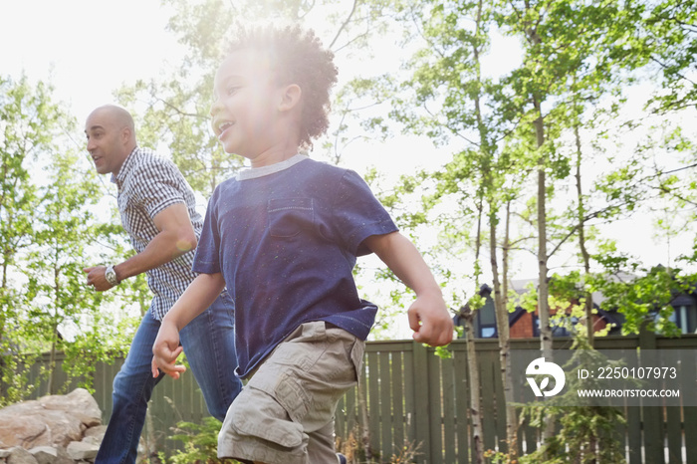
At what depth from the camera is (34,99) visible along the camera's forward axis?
9.99m

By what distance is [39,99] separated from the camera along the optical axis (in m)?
10.0

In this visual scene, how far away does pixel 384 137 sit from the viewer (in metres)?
8.20

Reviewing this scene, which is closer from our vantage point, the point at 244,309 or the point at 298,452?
the point at 298,452

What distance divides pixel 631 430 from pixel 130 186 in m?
7.06

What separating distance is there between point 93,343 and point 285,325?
7.72m

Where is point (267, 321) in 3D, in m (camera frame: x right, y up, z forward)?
(-0.21, -0.23, 1.70)

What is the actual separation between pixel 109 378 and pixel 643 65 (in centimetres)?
928

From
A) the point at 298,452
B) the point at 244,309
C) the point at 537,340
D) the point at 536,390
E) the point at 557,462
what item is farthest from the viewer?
the point at 537,340

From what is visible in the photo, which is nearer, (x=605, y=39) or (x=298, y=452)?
(x=298, y=452)

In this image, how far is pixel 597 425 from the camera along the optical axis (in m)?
5.43

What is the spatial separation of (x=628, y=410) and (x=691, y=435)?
710 mm

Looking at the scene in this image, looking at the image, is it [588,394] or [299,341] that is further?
[588,394]

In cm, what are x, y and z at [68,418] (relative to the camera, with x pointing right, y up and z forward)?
(-285, -190, 664)

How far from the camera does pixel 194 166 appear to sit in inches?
368

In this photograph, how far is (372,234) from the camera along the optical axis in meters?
1.69

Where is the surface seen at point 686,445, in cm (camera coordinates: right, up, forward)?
(391, -247, 757)

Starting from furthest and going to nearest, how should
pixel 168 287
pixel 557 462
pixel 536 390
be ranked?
pixel 536 390
pixel 557 462
pixel 168 287

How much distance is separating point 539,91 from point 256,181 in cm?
525

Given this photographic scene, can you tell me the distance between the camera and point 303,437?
4.77 feet

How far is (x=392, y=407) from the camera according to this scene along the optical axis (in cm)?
875

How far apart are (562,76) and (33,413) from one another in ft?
20.7

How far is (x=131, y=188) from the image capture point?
2.72 metres
